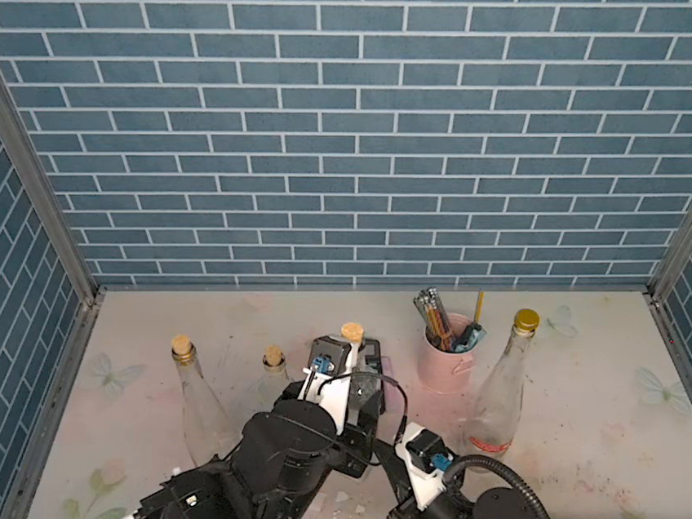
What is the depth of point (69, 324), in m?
1.23
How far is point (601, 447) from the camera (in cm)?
101.3
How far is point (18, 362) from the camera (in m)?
1.02
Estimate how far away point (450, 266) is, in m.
1.24
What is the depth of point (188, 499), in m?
0.49
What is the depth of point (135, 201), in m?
1.11
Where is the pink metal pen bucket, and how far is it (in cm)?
(443, 373), 101.4 cm
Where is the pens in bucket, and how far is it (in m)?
(439, 332), 1.010 m
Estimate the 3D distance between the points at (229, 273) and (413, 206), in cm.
40.7
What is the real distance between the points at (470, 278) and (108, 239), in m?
0.73
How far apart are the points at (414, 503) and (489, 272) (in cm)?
72.4
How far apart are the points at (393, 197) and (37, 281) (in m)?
0.67
